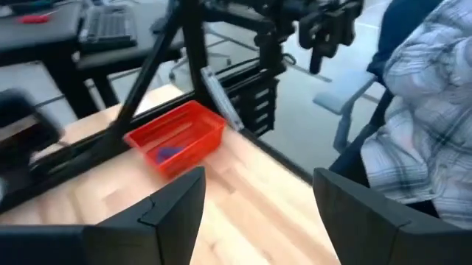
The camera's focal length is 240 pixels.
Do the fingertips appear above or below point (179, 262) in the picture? above
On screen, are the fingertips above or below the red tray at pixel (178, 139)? below
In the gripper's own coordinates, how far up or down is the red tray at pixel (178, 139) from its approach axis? 5.0 inches down
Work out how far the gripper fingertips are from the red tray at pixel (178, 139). 16.4 inches
